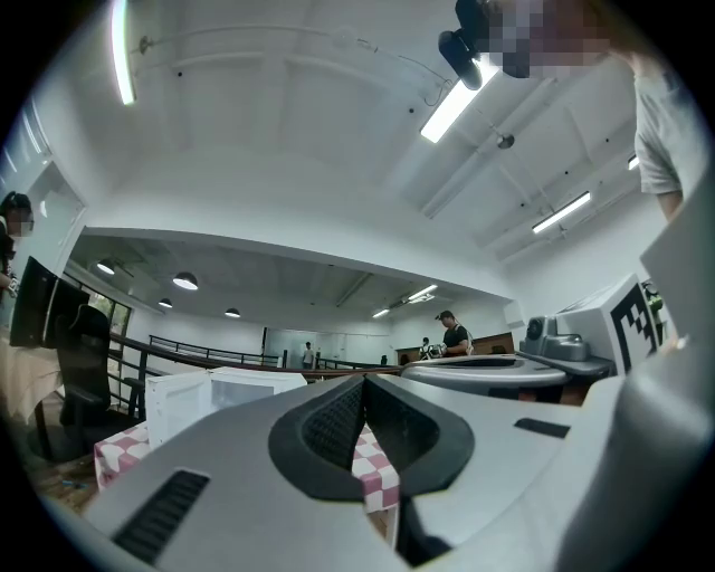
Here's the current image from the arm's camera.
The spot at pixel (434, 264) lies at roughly 237.0 centimeters from the camera.
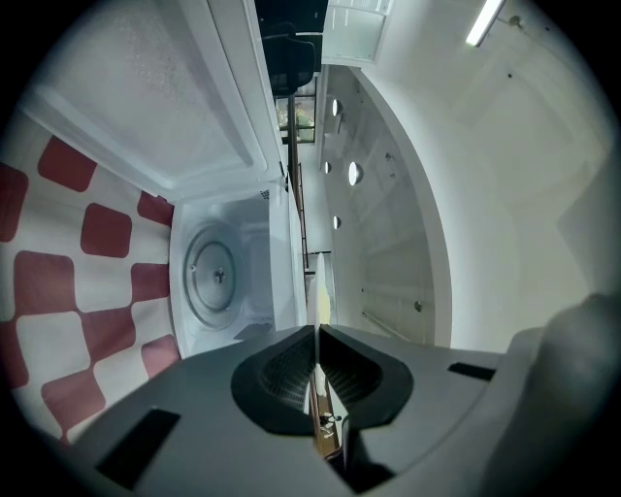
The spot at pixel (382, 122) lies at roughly 280.0 centimeters from the camera.
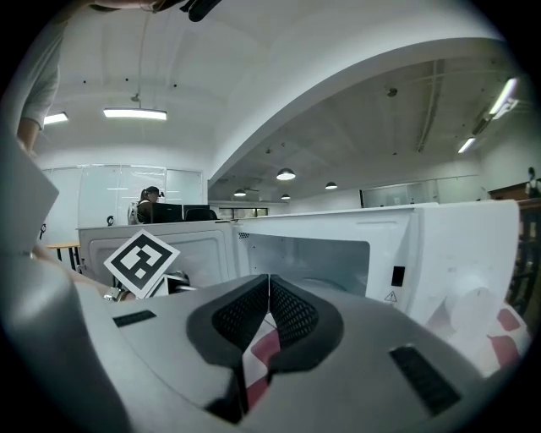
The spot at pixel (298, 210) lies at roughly 727.9 centimeters from the camera.
